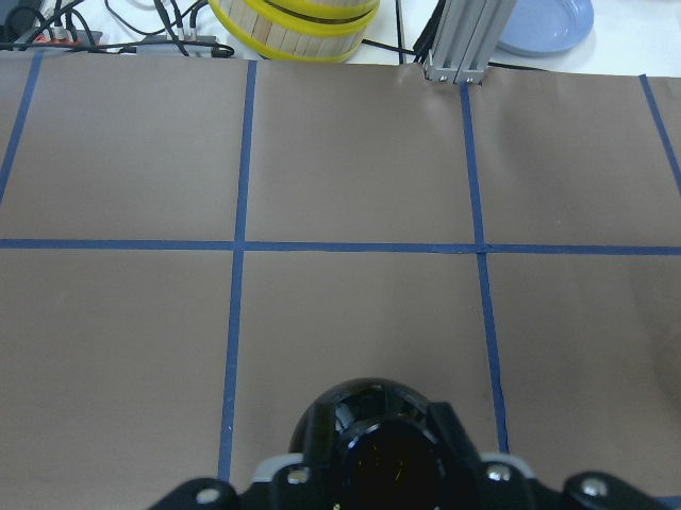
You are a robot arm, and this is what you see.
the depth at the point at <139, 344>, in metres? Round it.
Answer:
0.44 metres
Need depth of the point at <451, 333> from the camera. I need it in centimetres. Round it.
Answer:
47 centimetres
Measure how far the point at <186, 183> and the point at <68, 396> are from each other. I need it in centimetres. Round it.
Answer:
23 centimetres
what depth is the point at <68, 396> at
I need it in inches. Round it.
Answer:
17 inches
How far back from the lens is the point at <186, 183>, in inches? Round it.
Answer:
20 inches
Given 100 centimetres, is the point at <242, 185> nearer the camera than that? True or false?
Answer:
true
